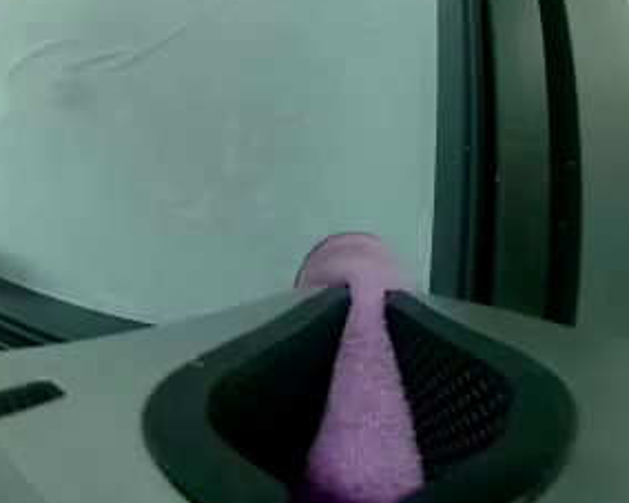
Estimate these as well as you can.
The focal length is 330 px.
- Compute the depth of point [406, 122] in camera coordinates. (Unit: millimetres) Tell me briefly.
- In camera coordinates, point [406, 122] has a depth of 200 millimetres.
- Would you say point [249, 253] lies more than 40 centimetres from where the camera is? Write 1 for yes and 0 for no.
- 0
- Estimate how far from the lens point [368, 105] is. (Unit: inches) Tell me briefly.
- Point [368, 105] lies at roughly 7.9 inches from the camera.
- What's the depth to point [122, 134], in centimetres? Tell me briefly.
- The z-distance from the camera to point [122, 134] is 22.5 centimetres.
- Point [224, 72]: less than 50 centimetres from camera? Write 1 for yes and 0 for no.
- 1
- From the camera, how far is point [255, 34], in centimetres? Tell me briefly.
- The range from the camera to point [255, 34] is 19.9 centimetres.
